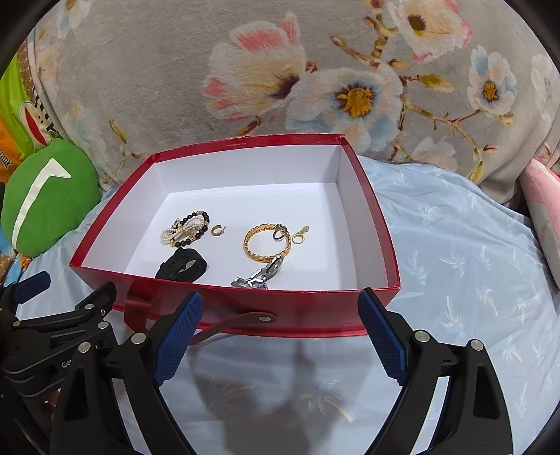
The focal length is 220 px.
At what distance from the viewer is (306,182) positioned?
346mm

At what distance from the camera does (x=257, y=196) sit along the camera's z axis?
33.9cm

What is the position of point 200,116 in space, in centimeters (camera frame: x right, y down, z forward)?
(-14.7, -21.4, 33.2)

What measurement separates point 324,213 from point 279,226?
0.07 m

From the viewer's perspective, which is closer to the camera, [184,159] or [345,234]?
[345,234]

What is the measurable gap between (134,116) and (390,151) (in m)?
0.52

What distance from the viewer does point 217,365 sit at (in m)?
0.18

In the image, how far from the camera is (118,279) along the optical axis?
0.15m

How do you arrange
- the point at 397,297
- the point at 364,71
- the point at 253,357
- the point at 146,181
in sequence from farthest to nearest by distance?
the point at 146,181
the point at 364,71
the point at 397,297
the point at 253,357

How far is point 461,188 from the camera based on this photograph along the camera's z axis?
32.0 cm

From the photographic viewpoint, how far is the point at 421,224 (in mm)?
289

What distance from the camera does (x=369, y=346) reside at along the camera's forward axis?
0.601 ft

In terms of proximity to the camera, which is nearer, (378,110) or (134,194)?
(134,194)

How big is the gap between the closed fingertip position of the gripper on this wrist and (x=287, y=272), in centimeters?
11.5

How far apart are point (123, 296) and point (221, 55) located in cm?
35.5

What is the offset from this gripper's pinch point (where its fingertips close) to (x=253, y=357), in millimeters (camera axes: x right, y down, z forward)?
(-28, 81, 54)

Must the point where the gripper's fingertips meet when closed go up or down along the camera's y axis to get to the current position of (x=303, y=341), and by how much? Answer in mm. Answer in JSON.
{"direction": "down", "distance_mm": 68}

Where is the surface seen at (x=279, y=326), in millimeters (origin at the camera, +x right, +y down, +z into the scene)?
(-2, 80, 179)

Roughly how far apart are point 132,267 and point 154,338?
0.26 m

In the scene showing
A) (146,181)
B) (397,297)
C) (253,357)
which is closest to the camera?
(253,357)

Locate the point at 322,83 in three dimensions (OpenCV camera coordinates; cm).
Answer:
(6.6, -24.4, 28.2)

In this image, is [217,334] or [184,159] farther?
[184,159]

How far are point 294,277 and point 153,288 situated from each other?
0.15m

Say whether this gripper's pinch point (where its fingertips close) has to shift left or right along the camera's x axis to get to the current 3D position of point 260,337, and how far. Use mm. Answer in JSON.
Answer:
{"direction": "left", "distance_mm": 22}

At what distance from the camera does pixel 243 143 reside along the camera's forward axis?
301 mm

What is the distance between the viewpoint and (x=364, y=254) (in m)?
0.21

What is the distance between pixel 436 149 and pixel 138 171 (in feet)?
1.84
